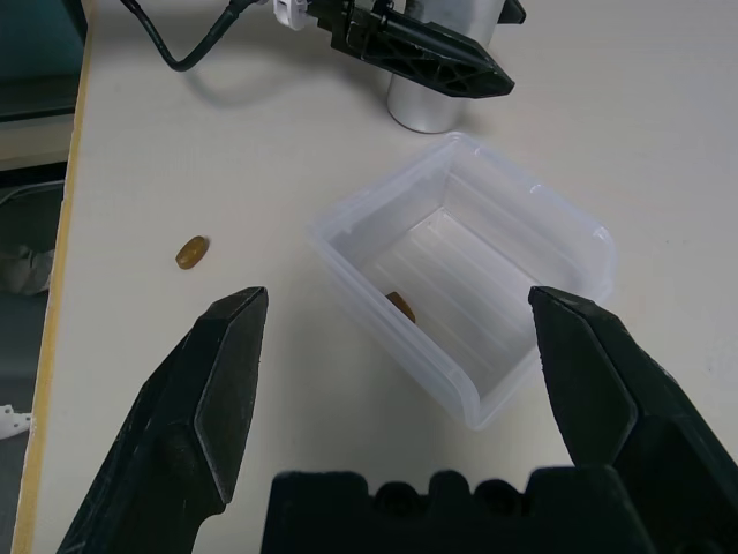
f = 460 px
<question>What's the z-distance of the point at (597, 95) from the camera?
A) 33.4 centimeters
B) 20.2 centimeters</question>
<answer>A)</answer>
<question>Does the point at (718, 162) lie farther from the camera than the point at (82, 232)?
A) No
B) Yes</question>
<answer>B)</answer>
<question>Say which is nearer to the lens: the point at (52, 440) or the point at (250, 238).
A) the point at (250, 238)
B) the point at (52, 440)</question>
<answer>B)</answer>
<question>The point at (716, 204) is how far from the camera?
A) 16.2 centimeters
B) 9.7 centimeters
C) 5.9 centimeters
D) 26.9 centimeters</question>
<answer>D)</answer>
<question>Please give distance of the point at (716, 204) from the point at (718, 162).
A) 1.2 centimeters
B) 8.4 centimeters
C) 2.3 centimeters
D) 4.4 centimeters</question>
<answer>D)</answer>
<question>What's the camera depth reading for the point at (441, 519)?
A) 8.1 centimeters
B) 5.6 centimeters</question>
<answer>B)</answer>
